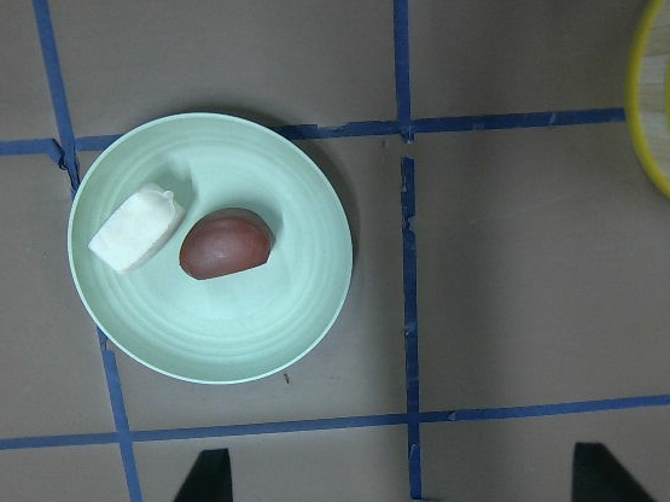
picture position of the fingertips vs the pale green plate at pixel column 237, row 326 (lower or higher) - lower
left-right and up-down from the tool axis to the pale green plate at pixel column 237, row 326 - left: 10.6 cm / down: 2.5 cm
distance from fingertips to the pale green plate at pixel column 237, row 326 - 29.7 cm
